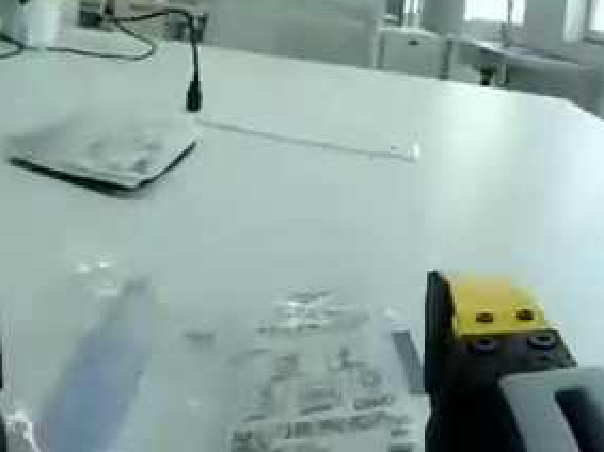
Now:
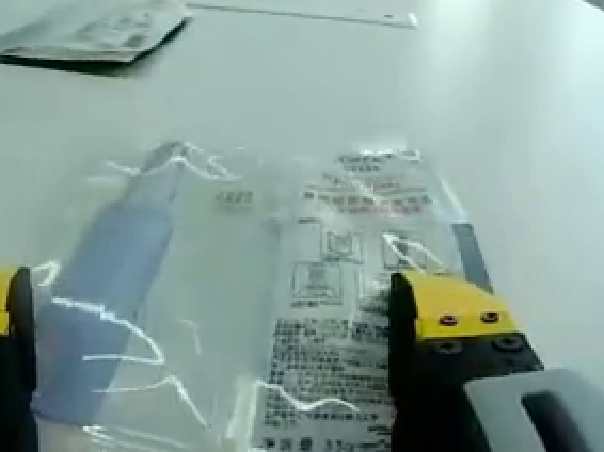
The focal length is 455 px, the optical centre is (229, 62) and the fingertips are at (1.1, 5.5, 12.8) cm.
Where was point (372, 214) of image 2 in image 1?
[316, 336]
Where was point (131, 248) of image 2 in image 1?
[114, 371]
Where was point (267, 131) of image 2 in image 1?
[246, 272]
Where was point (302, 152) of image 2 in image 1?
[272, 295]
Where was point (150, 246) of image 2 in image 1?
[130, 370]
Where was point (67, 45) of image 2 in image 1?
[77, 161]
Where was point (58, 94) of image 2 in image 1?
[63, 210]
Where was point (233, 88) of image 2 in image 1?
[225, 224]
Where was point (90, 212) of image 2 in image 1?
[79, 335]
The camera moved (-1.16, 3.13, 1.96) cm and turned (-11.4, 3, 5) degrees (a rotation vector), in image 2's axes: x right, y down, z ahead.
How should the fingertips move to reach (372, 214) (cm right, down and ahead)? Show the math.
In image 1: (316, 336)
Lens distortion: too large to triangulate
Depth by eye ≈ 15.4 cm
Right of the camera ≈ 5.2 cm
Down from the camera ≈ 5.6 cm
From the fingertips = (right, down, depth) − fingertips = (5.2, 5.6, 15.4) − (1.1, 5.5, 12.8) = (4.1, 0.1, 2.6) cm
Is that point where the fingertips would close? no
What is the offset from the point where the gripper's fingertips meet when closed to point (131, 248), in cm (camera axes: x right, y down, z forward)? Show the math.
In image 1: (114, 371)
Lens distortion: too large to triangulate
Depth by eye ≈ 13.6 cm
Right of the camera ≈ -3.2 cm
Down from the camera ≈ 6.0 cm
From the fingertips = (right, down, depth) − fingertips = (-3.2, 6.0, 13.6) − (1.1, 5.5, 12.8) = (-4.3, 0.5, 0.8) cm
Is that point where the fingertips would close? maybe
